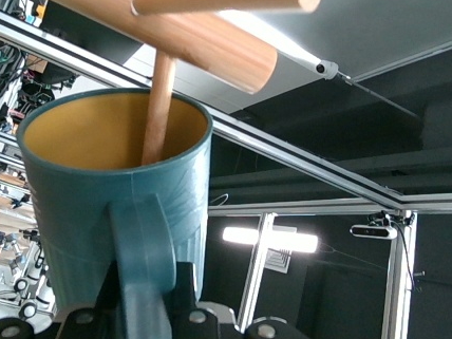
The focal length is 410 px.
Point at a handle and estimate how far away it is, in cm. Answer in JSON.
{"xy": [144, 244], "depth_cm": 12.8}
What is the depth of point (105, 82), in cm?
83.1
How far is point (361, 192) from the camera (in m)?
1.077
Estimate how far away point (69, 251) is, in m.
0.155
